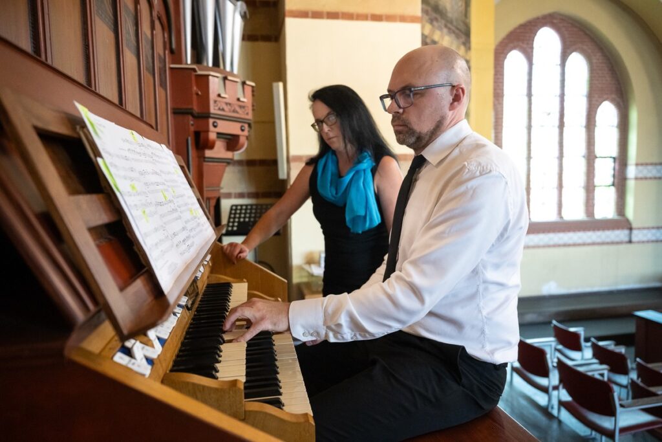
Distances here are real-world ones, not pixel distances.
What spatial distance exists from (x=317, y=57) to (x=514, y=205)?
12.5 ft

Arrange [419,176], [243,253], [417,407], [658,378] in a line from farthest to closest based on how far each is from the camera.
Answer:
1. [658,378]
2. [243,253]
3. [419,176]
4. [417,407]

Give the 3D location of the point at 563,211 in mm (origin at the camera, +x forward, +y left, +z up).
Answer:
(8297, -4310, 180)

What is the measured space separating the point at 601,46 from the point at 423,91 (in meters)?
8.47

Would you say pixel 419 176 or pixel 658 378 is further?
pixel 658 378

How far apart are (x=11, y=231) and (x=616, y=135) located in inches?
388

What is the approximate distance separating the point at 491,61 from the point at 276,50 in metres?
3.10

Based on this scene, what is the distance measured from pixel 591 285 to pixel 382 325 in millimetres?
8183

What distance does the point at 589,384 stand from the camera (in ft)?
10.3

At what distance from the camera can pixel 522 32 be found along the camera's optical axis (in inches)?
308

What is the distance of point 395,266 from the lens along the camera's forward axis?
1.68 m

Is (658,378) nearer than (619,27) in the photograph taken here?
Yes

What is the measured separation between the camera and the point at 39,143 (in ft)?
2.24

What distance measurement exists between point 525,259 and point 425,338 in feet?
23.3

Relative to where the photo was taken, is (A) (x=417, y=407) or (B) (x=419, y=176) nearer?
(A) (x=417, y=407)

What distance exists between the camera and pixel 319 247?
15.7 ft

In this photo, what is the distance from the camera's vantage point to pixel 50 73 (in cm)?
93

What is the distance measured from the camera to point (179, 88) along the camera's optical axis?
3.04 m

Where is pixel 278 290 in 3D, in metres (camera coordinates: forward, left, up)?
(2.07, 0.24, -0.32)

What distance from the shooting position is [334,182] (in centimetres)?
235

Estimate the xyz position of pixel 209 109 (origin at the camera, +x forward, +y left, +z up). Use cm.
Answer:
(317, 86, 79)

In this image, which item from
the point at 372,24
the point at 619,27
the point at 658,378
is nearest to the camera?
the point at 658,378

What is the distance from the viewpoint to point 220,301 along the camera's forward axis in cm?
160
